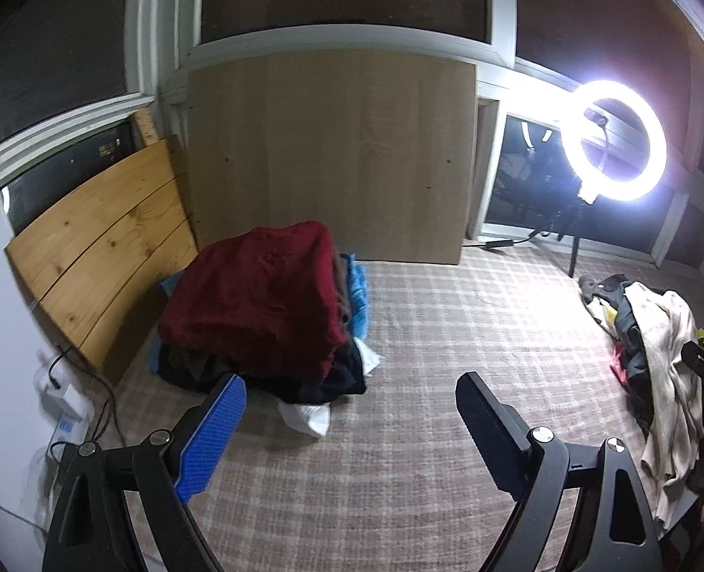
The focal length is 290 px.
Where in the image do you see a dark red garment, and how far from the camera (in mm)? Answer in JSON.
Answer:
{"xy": [256, 300], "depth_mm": 312}

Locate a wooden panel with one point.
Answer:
(100, 253)

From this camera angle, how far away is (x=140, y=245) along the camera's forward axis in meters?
0.404

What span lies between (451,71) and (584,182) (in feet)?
1.224

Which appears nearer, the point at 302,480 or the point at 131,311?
the point at 302,480

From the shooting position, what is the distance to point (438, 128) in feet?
1.454

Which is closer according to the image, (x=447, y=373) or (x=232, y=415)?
(x=232, y=415)

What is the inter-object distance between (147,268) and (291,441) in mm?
377

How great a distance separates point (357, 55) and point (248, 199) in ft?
1.096

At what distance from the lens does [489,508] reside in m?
0.219

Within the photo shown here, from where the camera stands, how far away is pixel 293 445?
287 mm

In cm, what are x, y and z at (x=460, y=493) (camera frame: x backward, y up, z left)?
(-23.9, -22.2, -11.6)

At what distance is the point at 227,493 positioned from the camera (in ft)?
0.762

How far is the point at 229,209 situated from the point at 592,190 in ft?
2.525

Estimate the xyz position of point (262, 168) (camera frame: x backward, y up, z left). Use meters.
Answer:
(-0.484, 0.215, 0.163)

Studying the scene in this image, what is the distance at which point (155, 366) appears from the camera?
348 millimetres

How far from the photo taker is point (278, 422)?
308 mm

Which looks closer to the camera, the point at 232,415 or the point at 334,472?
the point at 232,415

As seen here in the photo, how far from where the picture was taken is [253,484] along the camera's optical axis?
24.5 centimetres
